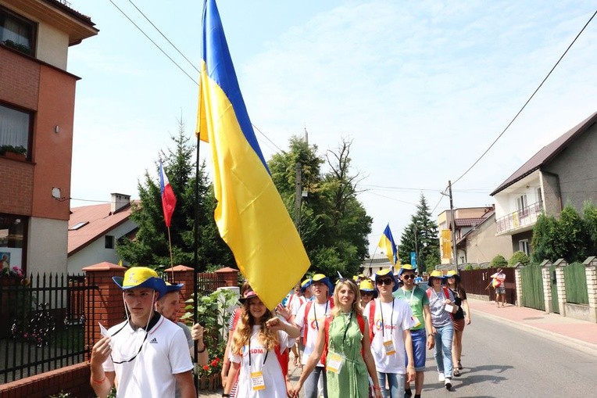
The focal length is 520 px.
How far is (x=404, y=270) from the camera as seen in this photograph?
7.60 metres

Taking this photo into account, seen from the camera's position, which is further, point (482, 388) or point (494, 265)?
point (494, 265)

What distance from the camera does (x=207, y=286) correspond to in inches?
460

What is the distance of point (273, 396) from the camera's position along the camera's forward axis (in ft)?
13.3

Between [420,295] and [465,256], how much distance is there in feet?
171

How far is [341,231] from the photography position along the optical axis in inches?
1678

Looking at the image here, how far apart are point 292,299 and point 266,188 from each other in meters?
7.69

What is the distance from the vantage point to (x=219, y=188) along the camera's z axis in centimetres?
399

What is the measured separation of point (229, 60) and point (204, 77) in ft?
0.91

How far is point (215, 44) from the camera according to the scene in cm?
433

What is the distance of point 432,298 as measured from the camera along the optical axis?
8.98 meters

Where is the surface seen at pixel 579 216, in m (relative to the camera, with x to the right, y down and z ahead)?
(14.04, 0.86, 26.03)

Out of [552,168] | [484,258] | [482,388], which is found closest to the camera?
[482,388]

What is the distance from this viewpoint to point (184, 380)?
3150 millimetres

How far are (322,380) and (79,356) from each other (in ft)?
12.7

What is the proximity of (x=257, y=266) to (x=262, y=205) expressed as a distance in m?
0.48

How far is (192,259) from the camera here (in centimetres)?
2152

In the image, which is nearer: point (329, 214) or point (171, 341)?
point (171, 341)

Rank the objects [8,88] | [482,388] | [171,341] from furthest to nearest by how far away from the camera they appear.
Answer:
[8,88]
[482,388]
[171,341]

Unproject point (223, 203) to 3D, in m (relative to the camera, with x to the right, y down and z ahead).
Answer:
(-0.57, 0.04, 3.93)

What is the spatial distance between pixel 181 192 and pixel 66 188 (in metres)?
7.44

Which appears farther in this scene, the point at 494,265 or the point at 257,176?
the point at 494,265

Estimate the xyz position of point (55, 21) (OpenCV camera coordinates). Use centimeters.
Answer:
(-720, -525, 1541)
